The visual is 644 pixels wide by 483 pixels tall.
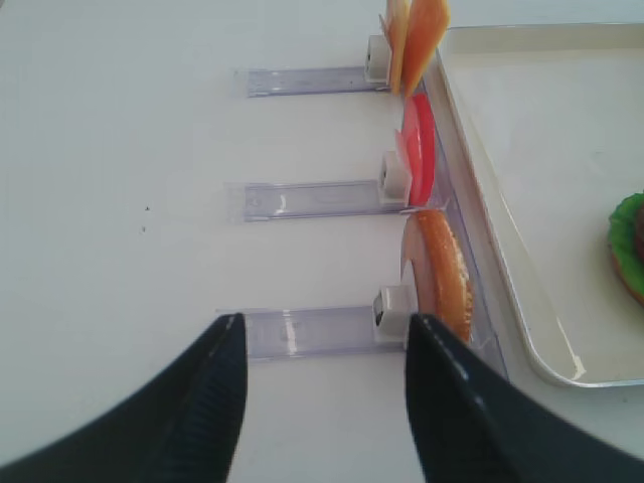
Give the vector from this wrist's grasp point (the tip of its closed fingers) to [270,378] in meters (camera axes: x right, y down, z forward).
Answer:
(-0.035, 0.073, 0.195)

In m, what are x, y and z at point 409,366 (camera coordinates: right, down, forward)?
(0.020, 0.034, 0.115)

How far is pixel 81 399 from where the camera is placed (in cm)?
30.9

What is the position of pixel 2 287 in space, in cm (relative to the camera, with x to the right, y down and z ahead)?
(-23.0, 4.8, 35.7)

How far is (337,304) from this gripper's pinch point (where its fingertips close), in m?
0.227

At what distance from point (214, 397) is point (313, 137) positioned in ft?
1.214

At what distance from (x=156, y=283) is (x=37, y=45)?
1.129ft

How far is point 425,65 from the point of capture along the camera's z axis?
1.426ft

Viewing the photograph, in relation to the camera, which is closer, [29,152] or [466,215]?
[466,215]

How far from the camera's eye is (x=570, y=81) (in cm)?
48.1

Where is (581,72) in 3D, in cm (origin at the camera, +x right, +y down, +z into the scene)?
(25.3, -14.4, 48.8)

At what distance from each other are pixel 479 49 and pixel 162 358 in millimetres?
422

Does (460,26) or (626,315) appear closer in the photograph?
(626,315)

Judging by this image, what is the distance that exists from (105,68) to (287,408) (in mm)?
390

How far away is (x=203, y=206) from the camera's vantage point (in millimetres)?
398

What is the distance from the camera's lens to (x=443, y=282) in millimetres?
247

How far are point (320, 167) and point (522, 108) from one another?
0.658 ft

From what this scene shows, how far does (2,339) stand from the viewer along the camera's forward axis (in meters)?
0.334

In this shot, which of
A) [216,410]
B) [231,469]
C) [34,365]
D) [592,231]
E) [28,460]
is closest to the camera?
[28,460]

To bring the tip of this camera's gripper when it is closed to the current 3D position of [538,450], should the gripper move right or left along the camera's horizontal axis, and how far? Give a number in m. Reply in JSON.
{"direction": "right", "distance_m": 0.028}

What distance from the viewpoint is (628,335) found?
13.06 inches

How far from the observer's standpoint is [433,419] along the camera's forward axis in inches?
3.82

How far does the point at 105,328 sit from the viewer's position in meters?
0.337

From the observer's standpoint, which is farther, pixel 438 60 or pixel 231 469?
pixel 438 60

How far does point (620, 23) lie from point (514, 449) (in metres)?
0.567

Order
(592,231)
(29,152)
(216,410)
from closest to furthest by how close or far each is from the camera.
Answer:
(216,410) < (592,231) < (29,152)

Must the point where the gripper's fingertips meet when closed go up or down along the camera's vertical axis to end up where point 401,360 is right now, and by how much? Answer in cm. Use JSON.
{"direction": "down", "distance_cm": 6.4}
